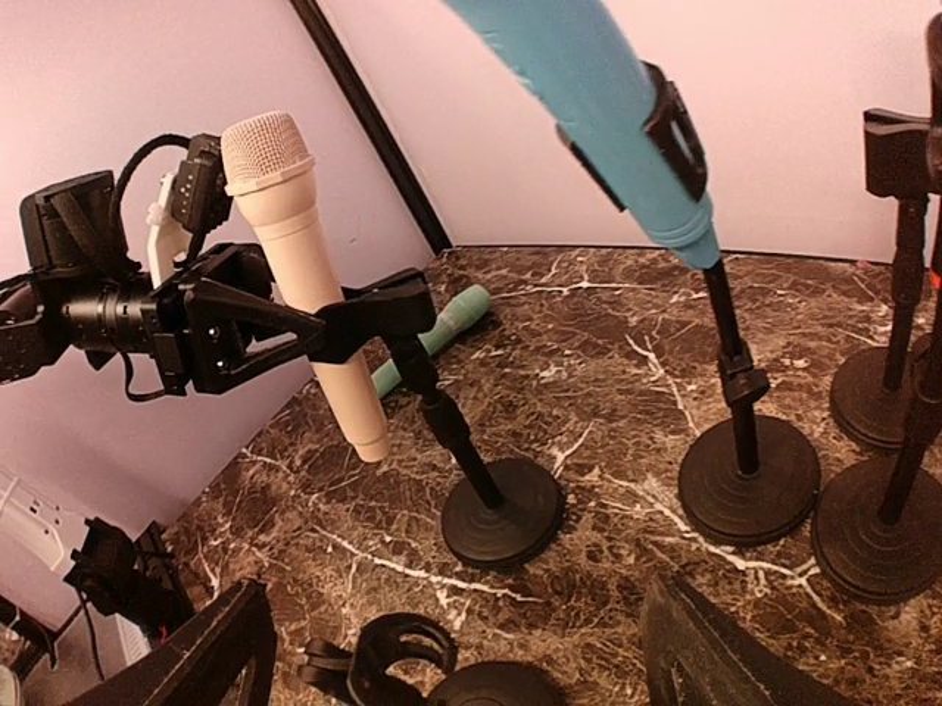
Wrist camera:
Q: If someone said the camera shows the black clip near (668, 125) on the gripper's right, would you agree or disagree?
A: Agree.
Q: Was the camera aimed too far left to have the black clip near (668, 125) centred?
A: Yes.
